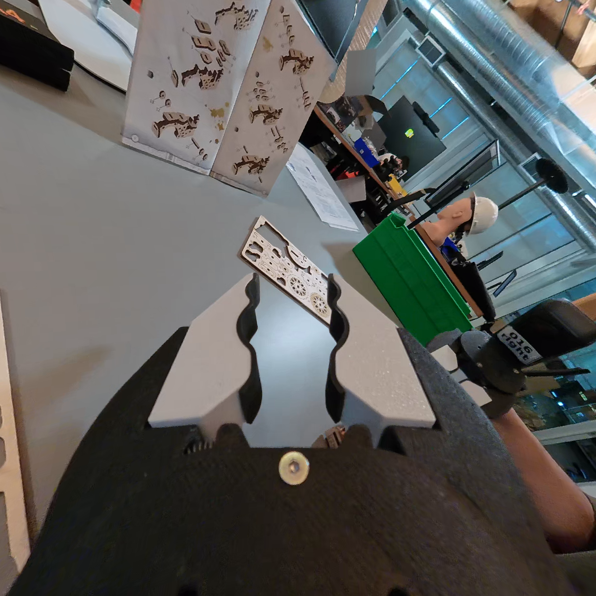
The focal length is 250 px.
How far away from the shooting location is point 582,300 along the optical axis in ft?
6.778

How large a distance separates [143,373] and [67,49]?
243 millimetres

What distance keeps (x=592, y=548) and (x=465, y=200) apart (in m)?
1.681

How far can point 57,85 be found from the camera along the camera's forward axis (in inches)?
7.18

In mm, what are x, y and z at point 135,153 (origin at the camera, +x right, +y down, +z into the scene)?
(-135, -120, 207)

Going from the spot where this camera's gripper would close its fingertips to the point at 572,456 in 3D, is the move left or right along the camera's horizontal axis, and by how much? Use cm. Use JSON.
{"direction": "right", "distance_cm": 393.7}

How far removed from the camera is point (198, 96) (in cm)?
21.8

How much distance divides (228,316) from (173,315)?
0.079 m

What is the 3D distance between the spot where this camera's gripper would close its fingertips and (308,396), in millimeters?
110

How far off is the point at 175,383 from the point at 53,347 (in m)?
0.081

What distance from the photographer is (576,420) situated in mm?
3700

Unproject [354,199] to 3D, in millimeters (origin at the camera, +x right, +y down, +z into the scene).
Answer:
(719, -1248, 3155)

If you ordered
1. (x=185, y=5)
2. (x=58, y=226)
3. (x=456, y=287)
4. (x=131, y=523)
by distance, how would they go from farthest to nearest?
(x=456, y=287)
(x=185, y=5)
(x=58, y=226)
(x=131, y=523)

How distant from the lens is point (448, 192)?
3.863 ft

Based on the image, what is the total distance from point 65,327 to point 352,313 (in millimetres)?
130

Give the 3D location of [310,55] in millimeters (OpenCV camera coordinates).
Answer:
(13, -249, 257)

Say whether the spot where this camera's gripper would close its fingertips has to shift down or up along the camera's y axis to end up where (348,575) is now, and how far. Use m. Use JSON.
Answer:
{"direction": "down", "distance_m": 0.057}

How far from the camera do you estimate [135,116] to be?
0.644 feet

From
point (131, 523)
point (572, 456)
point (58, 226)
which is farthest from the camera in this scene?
point (572, 456)

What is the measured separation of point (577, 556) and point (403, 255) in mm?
417

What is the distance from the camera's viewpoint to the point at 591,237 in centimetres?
439.7

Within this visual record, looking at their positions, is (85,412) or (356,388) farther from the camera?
(85,412)

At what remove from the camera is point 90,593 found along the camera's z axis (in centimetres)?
3.6

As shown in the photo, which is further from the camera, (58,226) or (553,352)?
(553,352)

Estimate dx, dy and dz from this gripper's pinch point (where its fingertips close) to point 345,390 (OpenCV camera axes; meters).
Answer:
(0.013, 0.040, -0.083)

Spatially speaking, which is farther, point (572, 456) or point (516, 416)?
point (572, 456)

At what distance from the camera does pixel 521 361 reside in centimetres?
26.9
